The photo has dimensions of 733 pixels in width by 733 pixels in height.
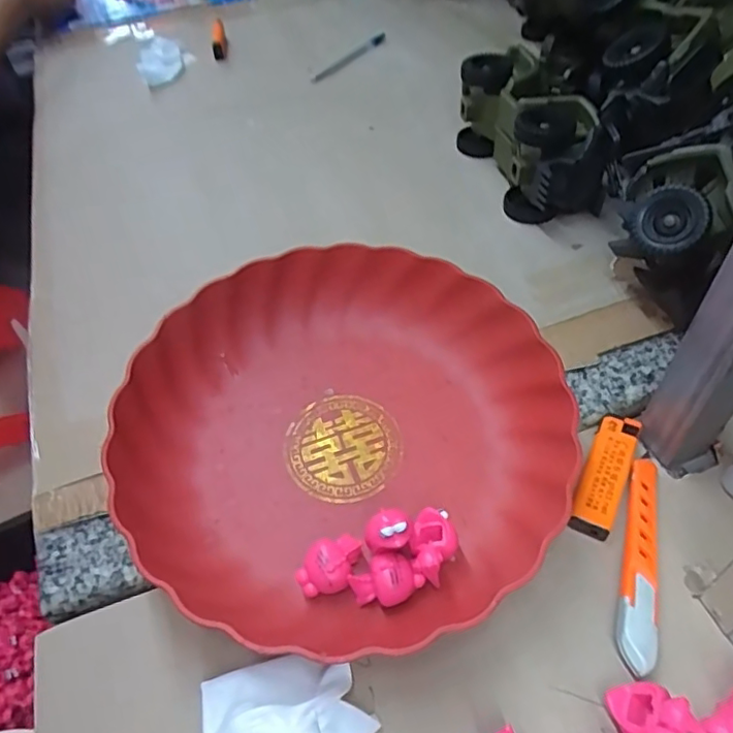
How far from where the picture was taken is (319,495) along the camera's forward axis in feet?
1.130

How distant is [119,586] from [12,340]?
4.123 ft

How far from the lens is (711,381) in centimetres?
30.1

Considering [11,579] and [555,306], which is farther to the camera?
[11,579]

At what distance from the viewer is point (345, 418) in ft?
1.227

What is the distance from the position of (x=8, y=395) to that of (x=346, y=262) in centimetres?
129.0

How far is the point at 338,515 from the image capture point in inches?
13.26

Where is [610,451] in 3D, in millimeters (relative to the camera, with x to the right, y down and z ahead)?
(144, 50, 352)

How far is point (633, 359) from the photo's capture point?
40.5 centimetres

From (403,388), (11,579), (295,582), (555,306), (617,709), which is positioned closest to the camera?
(617,709)

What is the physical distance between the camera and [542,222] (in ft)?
1.631

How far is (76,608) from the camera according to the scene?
0.313m

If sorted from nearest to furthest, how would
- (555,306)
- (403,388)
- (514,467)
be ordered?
(514,467) → (403,388) → (555,306)

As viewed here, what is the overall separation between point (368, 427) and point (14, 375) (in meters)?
1.296

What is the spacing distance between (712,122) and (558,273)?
0.136 metres

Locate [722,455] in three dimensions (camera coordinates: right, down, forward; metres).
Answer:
(0.211, 0.053, 0.354)

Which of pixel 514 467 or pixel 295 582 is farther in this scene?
pixel 514 467

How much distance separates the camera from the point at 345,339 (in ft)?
1.362

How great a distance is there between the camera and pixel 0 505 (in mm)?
1526

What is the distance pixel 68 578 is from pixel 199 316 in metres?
0.166

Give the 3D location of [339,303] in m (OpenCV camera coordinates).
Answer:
(-0.019, -0.044, 0.418)

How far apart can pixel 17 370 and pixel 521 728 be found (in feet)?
4.655

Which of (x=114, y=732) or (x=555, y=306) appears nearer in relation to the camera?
(x=114, y=732)
